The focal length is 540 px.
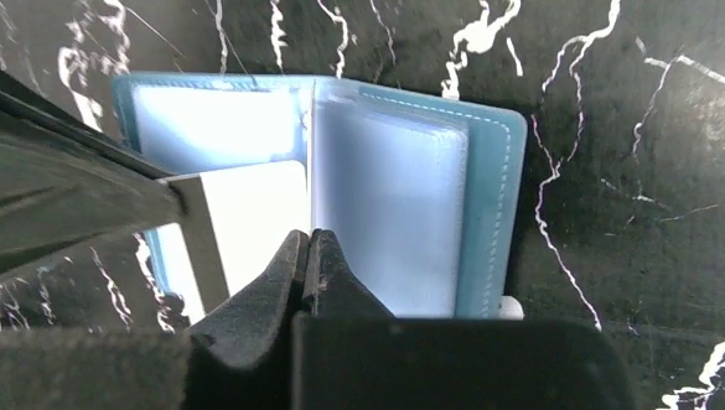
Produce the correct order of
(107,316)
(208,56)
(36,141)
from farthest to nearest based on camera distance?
1. (107,316)
2. (208,56)
3. (36,141)

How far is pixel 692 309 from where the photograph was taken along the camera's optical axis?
0.549 ft

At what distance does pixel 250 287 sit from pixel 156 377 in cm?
6.7

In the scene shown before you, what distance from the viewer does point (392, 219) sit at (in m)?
0.190

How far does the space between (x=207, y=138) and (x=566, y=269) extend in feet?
0.439

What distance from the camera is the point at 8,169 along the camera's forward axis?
0.154 meters

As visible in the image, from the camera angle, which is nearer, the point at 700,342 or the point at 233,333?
the point at 233,333

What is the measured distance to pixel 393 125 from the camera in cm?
17.6

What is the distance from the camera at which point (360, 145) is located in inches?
7.29

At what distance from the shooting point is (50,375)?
0.102 ft

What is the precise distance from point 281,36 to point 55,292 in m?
0.255

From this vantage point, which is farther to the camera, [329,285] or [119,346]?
[329,285]

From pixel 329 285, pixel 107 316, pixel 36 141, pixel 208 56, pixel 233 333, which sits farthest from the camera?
pixel 107 316

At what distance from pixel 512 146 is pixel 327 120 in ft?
0.206

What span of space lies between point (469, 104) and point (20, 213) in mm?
146

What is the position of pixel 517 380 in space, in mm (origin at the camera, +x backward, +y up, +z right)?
(-32, -10, 9)

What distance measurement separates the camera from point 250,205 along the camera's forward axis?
0.645 feet

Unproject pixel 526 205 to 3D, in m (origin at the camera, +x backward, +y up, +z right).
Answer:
(-0.177, 0.000, 0.053)

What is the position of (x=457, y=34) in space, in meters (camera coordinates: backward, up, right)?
(-0.164, 0.053, 0.029)

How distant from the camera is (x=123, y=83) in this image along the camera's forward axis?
199 mm

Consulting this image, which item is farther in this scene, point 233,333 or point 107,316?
point 107,316

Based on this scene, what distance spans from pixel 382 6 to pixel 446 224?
7.5 centimetres

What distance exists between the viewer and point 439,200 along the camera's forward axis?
0.180m
